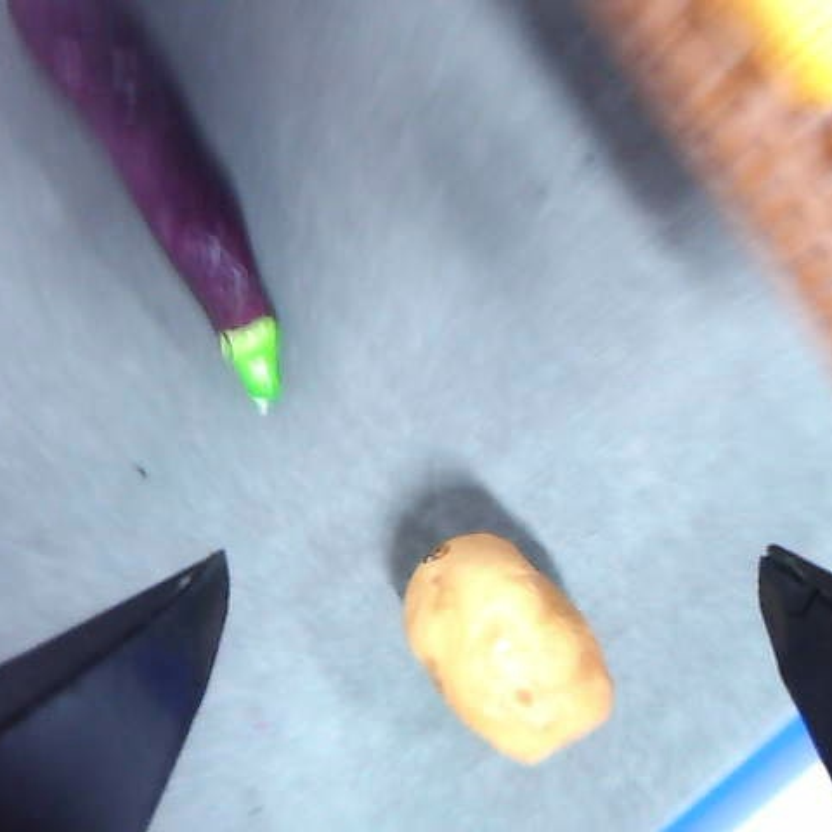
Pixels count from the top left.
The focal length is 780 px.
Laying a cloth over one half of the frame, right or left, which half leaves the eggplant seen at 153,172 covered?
Left
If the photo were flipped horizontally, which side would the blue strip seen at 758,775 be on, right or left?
Left
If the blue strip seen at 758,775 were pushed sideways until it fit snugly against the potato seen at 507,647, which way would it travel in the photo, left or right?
Left
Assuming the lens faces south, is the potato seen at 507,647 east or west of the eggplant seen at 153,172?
West
